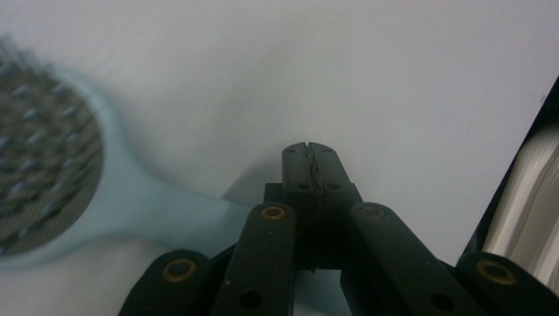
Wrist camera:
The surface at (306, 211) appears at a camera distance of 80 mm.
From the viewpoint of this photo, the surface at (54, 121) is 117 mm away.
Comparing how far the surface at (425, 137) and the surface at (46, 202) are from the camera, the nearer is the surface at (46, 202).
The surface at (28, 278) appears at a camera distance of 105 mm.
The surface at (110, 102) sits 121 mm from the camera.
